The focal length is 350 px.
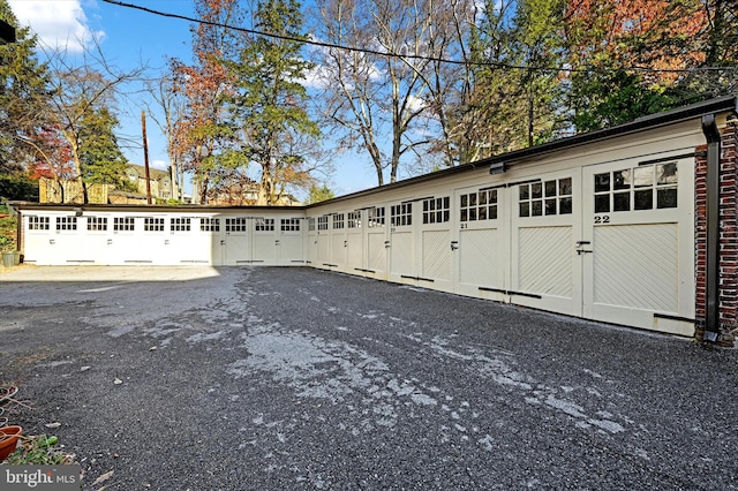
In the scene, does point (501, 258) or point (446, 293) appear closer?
point (501, 258)

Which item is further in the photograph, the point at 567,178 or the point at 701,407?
the point at 567,178

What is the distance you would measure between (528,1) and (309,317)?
12598 mm

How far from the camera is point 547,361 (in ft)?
10.4

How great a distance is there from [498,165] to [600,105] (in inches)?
213

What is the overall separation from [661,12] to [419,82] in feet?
29.0

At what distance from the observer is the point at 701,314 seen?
12.0 ft

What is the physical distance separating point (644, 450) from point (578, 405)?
498 mm

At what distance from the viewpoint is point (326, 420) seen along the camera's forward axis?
2.16 m

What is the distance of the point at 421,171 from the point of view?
16188 millimetres

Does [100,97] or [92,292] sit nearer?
[92,292]

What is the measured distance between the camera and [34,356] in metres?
3.28

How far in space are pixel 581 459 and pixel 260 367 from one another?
2426 mm

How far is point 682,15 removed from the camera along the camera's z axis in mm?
7965

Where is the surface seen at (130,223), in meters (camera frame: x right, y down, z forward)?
(-8.90, -0.84, 12.98)

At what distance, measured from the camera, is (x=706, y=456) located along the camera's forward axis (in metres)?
1.78

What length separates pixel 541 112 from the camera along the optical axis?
1195cm

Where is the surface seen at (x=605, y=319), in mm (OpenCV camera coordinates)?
(3025, 949, 4434)

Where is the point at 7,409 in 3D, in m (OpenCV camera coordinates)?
(-2.33, 1.06, 2.24)

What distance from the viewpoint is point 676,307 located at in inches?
152

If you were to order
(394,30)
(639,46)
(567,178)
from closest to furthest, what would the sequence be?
(567,178), (639,46), (394,30)

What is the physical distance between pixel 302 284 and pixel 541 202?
18.5 feet

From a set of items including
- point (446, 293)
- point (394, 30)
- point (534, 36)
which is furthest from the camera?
point (394, 30)
